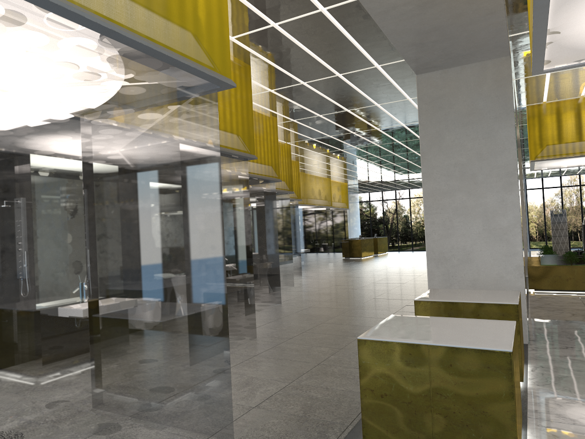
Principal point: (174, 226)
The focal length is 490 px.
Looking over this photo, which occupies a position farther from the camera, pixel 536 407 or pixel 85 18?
pixel 536 407

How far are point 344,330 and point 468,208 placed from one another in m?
3.58

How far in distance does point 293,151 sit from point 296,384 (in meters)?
16.4

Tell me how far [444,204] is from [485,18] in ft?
12.0

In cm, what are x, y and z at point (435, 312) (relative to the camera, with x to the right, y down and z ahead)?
(382, 125, 714)

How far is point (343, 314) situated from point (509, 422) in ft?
29.7

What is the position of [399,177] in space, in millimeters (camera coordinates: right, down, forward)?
(16284, -3574, 35257)

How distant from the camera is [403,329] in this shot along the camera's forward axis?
5.17 m

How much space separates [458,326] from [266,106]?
9.95m

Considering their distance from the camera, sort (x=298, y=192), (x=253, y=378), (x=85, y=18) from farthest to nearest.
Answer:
(x=298, y=192) → (x=253, y=378) → (x=85, y=18)

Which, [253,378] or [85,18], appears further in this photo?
[253,378]

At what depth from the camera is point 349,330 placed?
10.8m

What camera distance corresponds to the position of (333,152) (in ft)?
74.6

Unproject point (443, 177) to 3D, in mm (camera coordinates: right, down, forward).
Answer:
(5406, -990, 9771)

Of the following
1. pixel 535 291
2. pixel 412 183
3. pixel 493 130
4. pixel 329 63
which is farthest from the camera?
pixel 412 183

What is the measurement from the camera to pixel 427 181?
9.94m

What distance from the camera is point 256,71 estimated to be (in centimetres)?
1098

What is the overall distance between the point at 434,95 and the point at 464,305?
4907 millimetres

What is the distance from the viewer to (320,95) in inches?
517

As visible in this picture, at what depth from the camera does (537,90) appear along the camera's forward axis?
1354cm

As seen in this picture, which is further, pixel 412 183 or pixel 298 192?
pixel 412 183

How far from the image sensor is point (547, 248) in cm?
1753

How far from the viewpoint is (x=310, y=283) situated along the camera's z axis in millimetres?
21238
